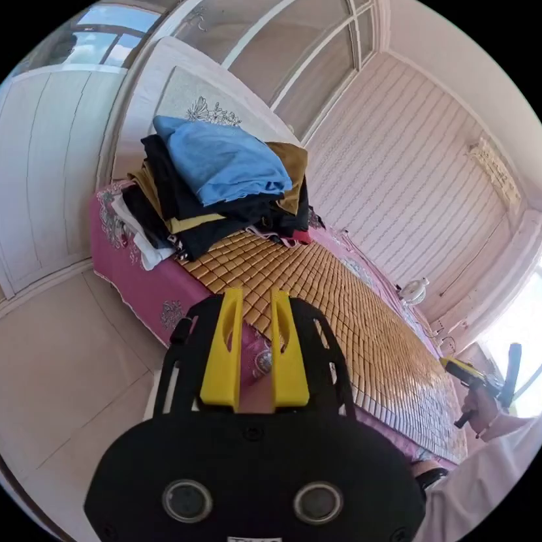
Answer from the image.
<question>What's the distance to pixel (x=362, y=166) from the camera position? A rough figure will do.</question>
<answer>Somewhere near 2.07 m.</answer>
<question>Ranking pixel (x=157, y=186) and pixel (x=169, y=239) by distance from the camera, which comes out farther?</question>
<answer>Looks like pixel (x=169, y=239).</answer>
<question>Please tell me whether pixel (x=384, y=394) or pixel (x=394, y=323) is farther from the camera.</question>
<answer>Pixel (x=394, y=323) is deeper.</answer>
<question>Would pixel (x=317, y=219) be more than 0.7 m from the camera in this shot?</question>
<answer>yep</answer>
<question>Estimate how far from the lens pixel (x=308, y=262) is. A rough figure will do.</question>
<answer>Maybe 0.88 m.</answer>
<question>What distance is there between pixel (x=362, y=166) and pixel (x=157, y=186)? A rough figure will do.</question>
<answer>They're about 2.57 m apart.</answer>
